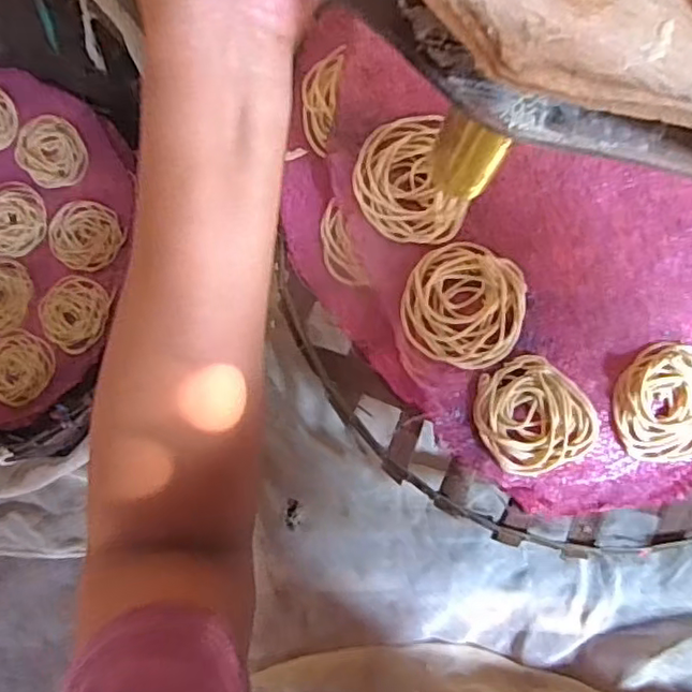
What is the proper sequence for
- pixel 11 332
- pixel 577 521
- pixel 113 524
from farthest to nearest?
pixel 11 332 → pixel 577 521 → pixel 113 524

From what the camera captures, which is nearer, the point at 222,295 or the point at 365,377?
the point at 222,295

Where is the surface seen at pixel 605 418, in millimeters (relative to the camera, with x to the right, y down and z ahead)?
(151, 46, 385)

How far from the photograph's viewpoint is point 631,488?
386 mm

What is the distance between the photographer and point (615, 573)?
1.372 ft

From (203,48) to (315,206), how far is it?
151mm

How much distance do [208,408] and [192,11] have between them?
149mm

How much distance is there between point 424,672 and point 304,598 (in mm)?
92

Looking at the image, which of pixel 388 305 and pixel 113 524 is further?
pixel 388 305

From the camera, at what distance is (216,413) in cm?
28.1

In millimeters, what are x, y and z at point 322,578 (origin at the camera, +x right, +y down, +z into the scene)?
(-16, 152, 398)

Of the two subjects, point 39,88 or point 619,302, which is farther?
point 39,88

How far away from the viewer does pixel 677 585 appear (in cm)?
42.1

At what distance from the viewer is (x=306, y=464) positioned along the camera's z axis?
0.415 meters

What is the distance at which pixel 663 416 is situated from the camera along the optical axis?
38.9 cm

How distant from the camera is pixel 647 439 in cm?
38.5

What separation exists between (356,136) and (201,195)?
162 millimetres

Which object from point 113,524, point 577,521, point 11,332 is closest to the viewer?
point 113,524

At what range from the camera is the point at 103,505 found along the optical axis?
0.279 metres

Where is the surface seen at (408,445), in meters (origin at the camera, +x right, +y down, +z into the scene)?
(0.036, 0.062, 0.384)

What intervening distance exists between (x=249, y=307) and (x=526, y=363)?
0.179m

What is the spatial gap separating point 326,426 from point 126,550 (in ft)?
0.592

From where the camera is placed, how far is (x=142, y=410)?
27.0 cm
